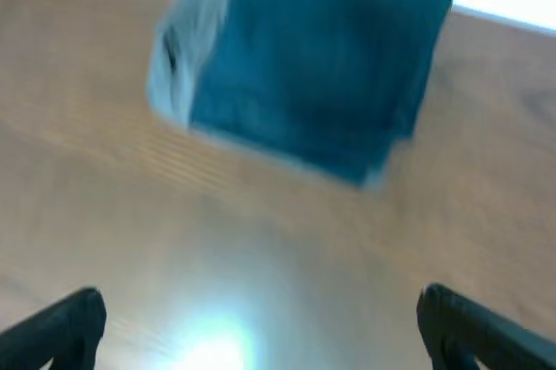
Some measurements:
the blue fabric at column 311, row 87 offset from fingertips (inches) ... right by 2.1, up by 0.3, forward by 11.9
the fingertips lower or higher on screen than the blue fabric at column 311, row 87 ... lower
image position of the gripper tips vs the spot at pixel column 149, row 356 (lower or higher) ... higher
